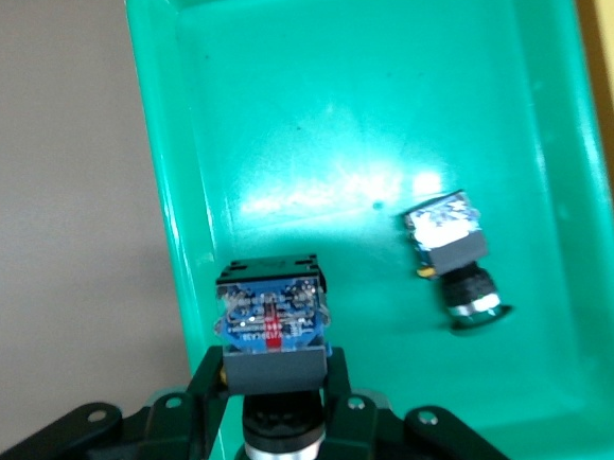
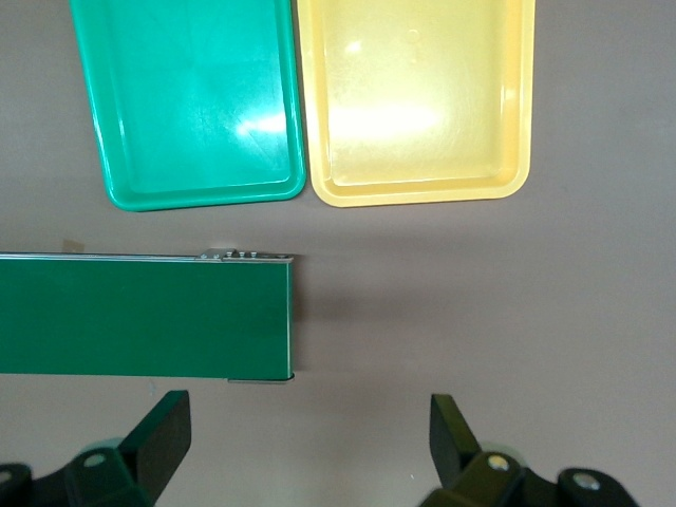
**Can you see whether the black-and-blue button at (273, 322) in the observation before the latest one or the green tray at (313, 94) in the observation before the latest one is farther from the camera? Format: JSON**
{"estimate": "green tray"}

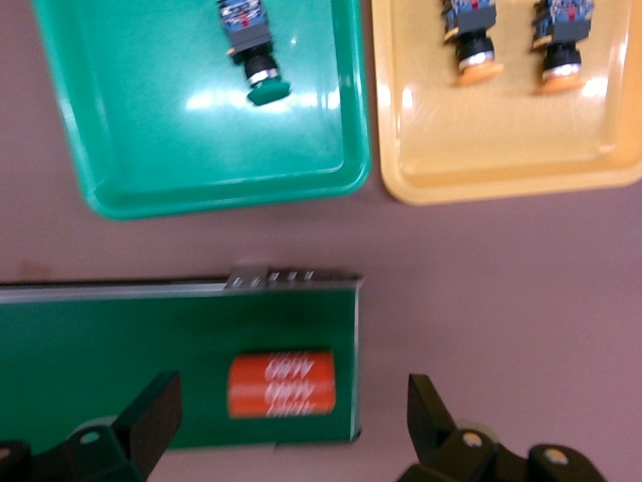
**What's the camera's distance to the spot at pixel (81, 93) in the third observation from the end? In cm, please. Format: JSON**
{"estimate_cm": 26.4}

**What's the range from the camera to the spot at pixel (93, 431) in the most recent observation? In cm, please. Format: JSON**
{"estimate_cm": 10.8}

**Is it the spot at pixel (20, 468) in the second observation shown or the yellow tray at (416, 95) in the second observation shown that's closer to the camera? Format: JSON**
{"estimate": "spot at pixel (20, 468) in the second observation shown"}

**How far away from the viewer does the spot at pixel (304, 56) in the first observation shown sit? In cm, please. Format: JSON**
{"estimate_cm": 25.9}

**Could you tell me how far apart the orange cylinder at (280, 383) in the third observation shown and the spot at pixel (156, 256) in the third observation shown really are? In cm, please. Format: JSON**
{"estimate_cm": 17.2}

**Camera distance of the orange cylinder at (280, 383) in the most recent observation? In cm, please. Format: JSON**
{"estimate_cm": 31.4}

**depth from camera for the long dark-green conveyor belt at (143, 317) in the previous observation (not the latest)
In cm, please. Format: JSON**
{"estimate_cm": 49.5}

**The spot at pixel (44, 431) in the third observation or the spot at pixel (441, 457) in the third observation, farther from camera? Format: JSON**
{"estimate": "spot at pixel (44, 431) in the third observation"}

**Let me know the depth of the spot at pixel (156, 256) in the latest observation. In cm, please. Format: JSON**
{"estimate_cm": 37.4}

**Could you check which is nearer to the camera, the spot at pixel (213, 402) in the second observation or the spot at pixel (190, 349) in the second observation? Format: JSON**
{"estimate": "spot at pixel (190, 349) in the second observation"}

